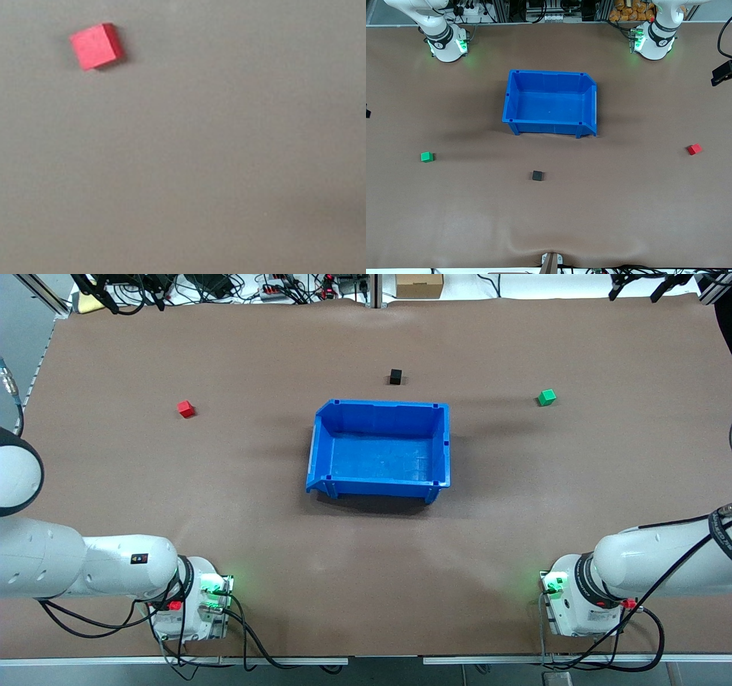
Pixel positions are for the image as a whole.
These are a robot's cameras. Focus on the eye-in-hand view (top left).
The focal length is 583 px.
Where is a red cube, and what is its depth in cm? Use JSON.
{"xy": [96, 47], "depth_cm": 54.9}
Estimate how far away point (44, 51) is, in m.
0.590
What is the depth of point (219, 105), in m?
0.591
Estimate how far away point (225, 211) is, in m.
0.624
